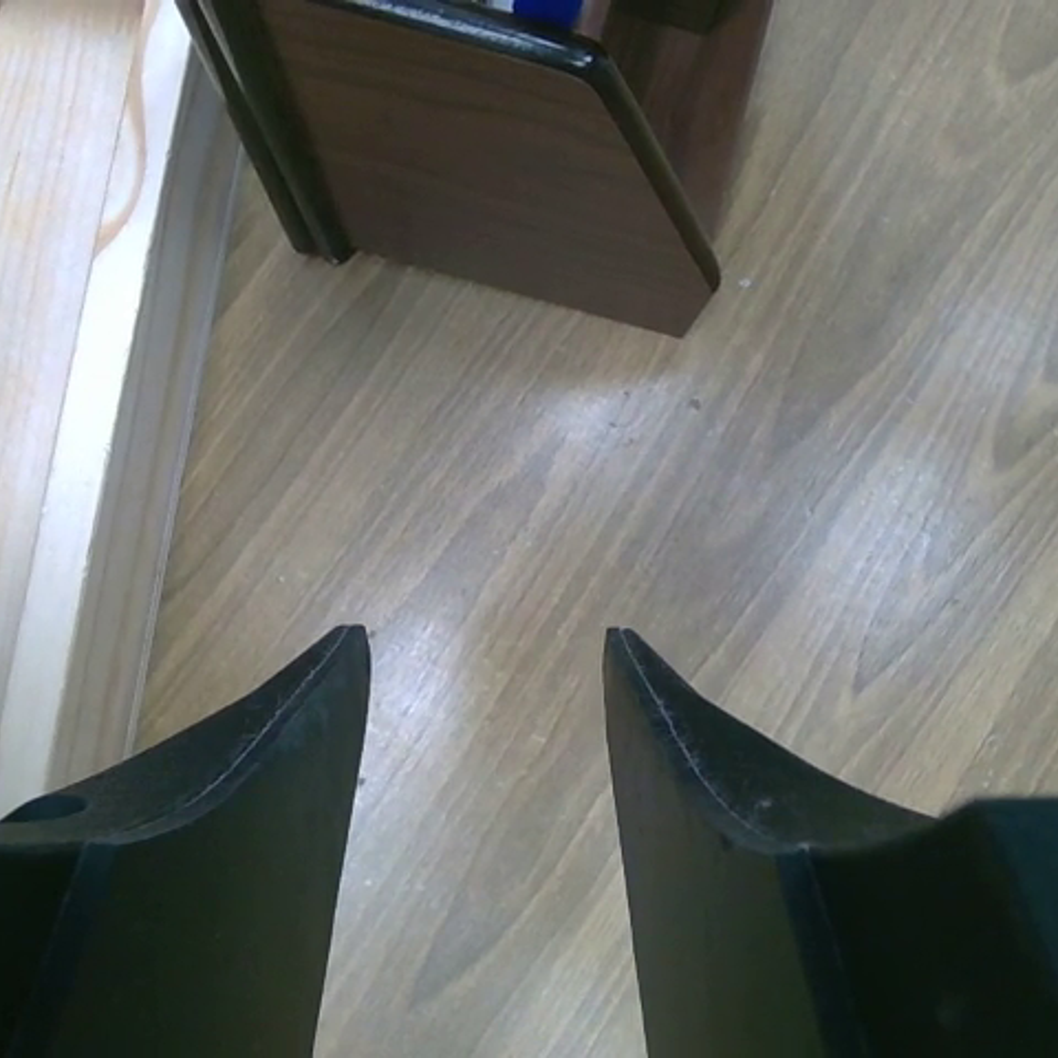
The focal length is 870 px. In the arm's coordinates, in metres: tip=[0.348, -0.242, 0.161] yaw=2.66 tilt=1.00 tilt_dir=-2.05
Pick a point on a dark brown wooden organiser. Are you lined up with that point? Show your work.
Dark brown wooden organiser: pixel (483, 144)
Going straight down, the gripper lands at: (509, 649)
Offset right in the image ≈ -0.002 m
Offset up in the image ≈ 0.118 m
Image right, in the arm's axes = (cos(yaw), sin(yaw)) = (cos(2.66), sin(2.66)) = (-0.886, 0.463)
Image up, in the arm's axes = (-sin(yaw), cos(yaw)) = (-0.463, -0.886)
Move = offset right × image right + offset up × image up = -0.002 × (-0.886, 0.463) + 0.118 × (-0.463, -0.886) = (-0.053, -0.105) m
Target = tip + move = (0.348, -0.242) + (-0.053, -0.105) = (0.295, -0.347) m
Distance to move = √((-0.053)² + (-0.105)²) = 0.118 m
Lined up (within 0.02 m)? 0.118 ≥ 0.02, so no
